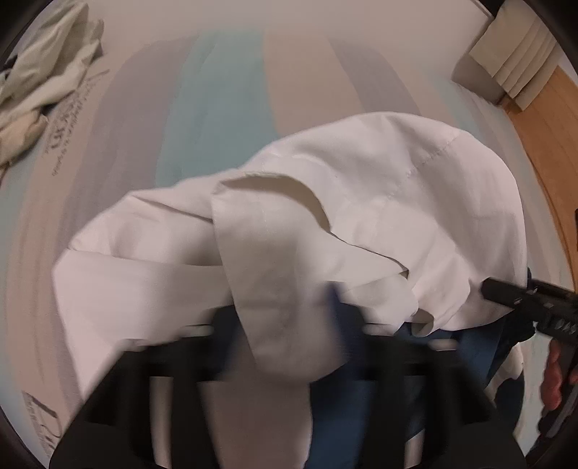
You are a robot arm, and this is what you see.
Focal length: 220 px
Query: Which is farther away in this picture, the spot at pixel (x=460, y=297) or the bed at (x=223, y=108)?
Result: the bed at (x=223, y=108)
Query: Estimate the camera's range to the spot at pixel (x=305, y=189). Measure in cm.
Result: 12.9 centimetres
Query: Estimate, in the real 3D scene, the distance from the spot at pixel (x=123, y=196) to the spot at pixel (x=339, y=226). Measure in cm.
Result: 20.5 centimetres
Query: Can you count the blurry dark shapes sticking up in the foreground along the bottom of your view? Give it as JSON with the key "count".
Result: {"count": 2}
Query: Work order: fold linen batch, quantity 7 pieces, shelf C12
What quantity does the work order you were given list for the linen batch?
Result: 7 pieces
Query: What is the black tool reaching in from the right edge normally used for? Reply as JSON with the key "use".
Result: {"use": "gripping and holding objects"}
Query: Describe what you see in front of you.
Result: A large piece of pale, whitish fabric lies folded and bunched over a surface covered in soft stripes of beige, grey and blue-green. Some dark blue fabric shows beneath it, and a black tool reaches in from the right. More pale cloth is bunched up in the top left corner.
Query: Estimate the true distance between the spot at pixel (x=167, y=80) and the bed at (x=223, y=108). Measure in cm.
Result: 13.3 centimetres
